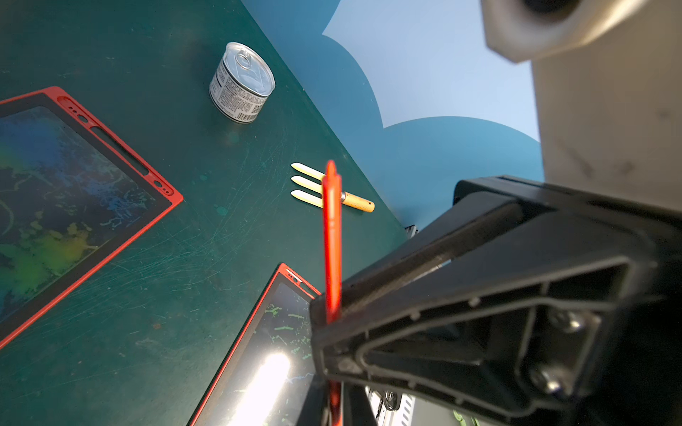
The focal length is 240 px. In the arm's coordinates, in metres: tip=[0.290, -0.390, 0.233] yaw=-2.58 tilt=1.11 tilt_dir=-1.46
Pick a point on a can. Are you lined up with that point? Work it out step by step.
Can: at (242, 83)
Where the gripper would land, going straight down: (336, 367)
Error right in the picture ≈ -0.034 m
Error up in the picture ≈ 0.307 m
Picture right, in the arm's axes = (cos(yaw), sin(yaw)) = (cos(-2.58), sin(-2.58)) = (-0.846, -0.533)
Picture up, in the arm's axes = (-sin(yaw), cos(yaw)) = (0.533, -0.846)
Move = error right × picture right + error up × picture up = -0.034 × (-0.846, -0.533) + 0.307 × (0.533, -0.846) = (0.192, -0.242) m
Target = tip + move = (0.290, -0.390) + (0.192, -0.242) = (0.482, -0.632) m
Distance to move = √(0.192² + (-0.242)²) = 0.309 m
Lined up (within 0.02 m)? 0.309 ≥ 0.02, so no
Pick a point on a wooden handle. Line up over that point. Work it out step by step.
Wooden handle: at (353, 201)
Where the gripper would land, going straight down: (336, 367)
Error right in the picture ≈ 0.218 m
Error up in the picture ≈ 0.266 m
Picture right, in the arm's axes = (cos(yaw), sin(yaw)) = (cos(-2.58), sin(-2.58)) = (-0.846, -0.533)
Picture up, in the arm's axes = (-sin(yaw), cos(yaw)) = (0.533, -0.846)
Move = error right × picture right + error up × picture up = 0.218 × (-0.846, -0.533) + 0.266 × (0.533, -0.846) = (-0.043, -0.341) m
Target = tip + move = (0.290, -0.390) + (-0.043, -0.341) = (0.247, -0.731) m
Distance to move = √((-0.043)² + (-0.341)²) = 0.344 m
Lined up before moving (within 0.02 m)? 0.344 ≥ 0.02, so no
